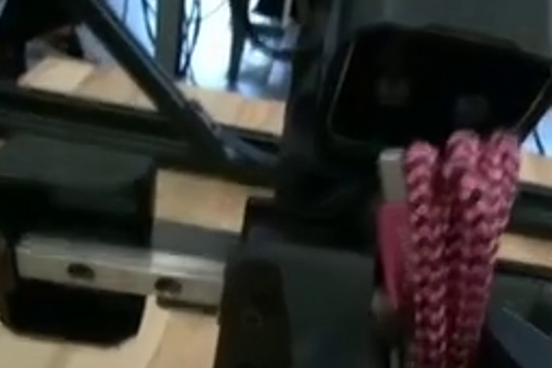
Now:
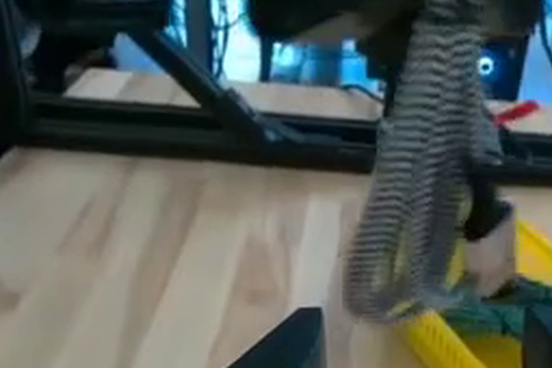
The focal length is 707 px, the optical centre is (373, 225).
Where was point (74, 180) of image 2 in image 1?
hidden
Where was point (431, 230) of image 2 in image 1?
moved
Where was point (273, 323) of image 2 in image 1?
[213, 346]
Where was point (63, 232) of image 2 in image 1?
hidden
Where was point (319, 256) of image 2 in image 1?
hidden
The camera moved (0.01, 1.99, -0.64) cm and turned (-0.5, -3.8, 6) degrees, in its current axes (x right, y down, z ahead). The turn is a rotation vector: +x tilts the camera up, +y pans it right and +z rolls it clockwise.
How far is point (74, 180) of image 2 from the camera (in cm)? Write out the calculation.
Same point in image 1: hidden, so can't triangulate
Depth by eye: about 59.6 cm
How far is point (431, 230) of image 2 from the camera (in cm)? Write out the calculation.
Same point in image 1: it moved, so can't triangulate
Depth by eye: about 15.5 cm
